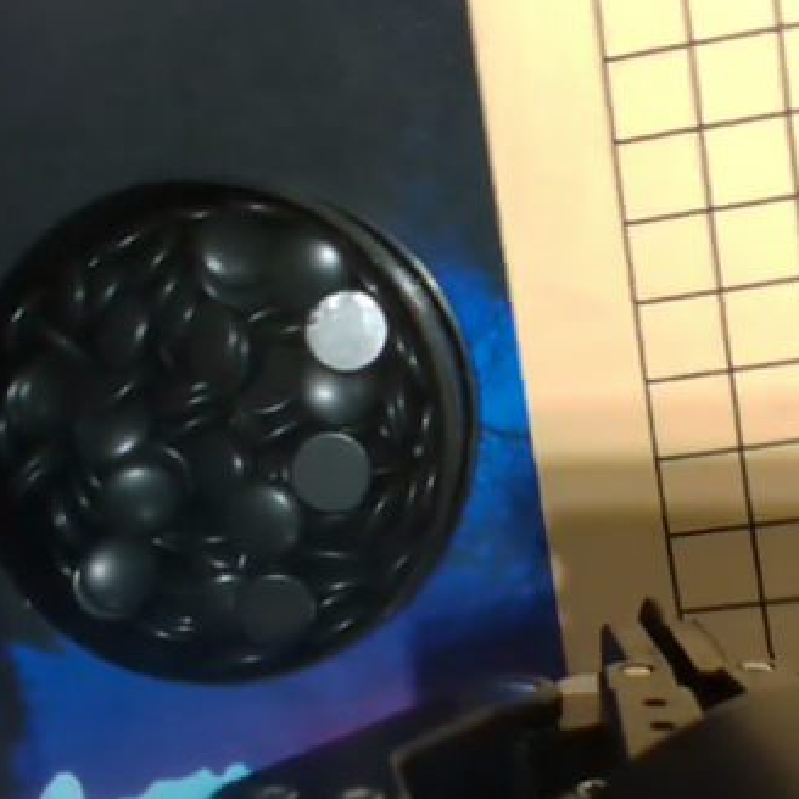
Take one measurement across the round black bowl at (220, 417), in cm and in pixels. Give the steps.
Real size ≈ 12.9 cm
Opposite edges: (219, 186), (219, 680)
Size in the image = 680 − 186 = 494 px
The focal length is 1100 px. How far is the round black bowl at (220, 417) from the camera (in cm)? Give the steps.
Distance from the camera = focal length × real size ÷ size in the image = 1100 × 12.9 ÷ 494 = 28.7 cm
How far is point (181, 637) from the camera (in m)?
0.295
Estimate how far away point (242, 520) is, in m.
0.286
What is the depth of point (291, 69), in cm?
31.7
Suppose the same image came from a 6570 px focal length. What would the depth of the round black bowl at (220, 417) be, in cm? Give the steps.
Distance from the camera = focal length × real size ÷ size in the image = 6570 × 12.9 ÷ 494 = 171.6 cm
